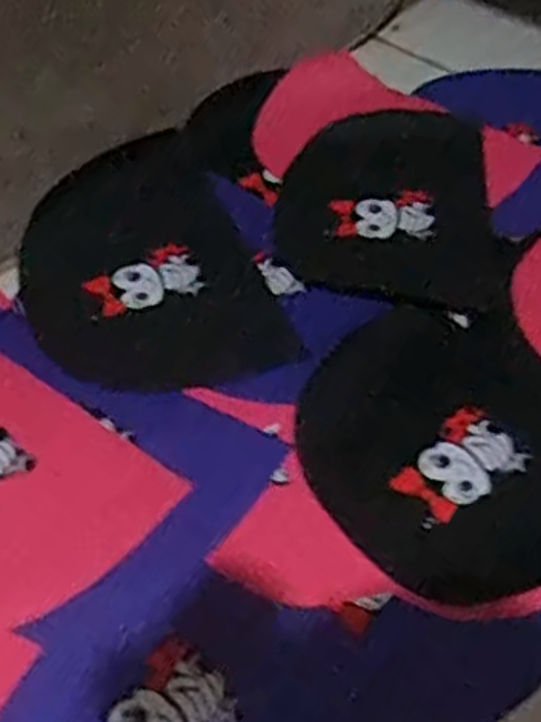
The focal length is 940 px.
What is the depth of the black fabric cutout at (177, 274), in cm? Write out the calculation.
Endpoints: (92, 158), (222, 383)
True span ~ 23.0 cm
Span in the image = sqrt((222 - 92)**2 + (383 - 158)**2) = 260 px
Distance from the camera = focal length * true span / span in the image = 940 * 23.0 / 260 = 83.2 cm
